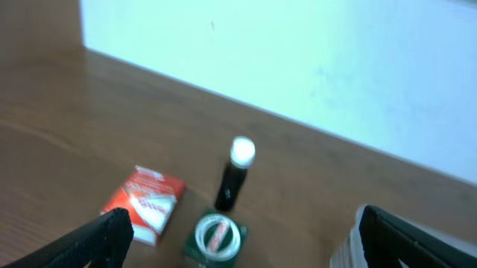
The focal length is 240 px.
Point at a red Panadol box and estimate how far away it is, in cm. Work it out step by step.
Position in the image: (147, 194)
Edge pixels: (119, 189), (170, 215)
Apparent span = √((170 - 119)² + (215 - 189)²) = 57 px
True span ≈ 7.5 cm
Distance from the camera = focal length × true span / apparent span = 240 × 7.5 / 57 = 31.6 cm
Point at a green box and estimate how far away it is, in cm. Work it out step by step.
Position in the image: (212, 248)
Edge pixels: (191, 232), (238, 255)
Apparent span = √((238 - 191)² + (255 - 232)²) = 52 px
True span ≈ 6.2 cm
Distance from the camera = focal length × true span / apparent span = 240 × 6.2 / 52 = 28.6 cm
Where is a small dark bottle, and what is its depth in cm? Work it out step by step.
Position in the image: (242, 149)
Edge pixels: (224, 171), (245, 177)
Apparent span = √((245 - 224)² + (177 - 171)²) = 22 px
True span ≈ 2.9 cm
Distance from the camera = focal length × true span / apparent span = 240 × 2.9 / 22 = 31.6 cm
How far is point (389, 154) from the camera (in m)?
0.642
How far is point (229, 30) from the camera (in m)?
0.566
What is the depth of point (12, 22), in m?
0.488
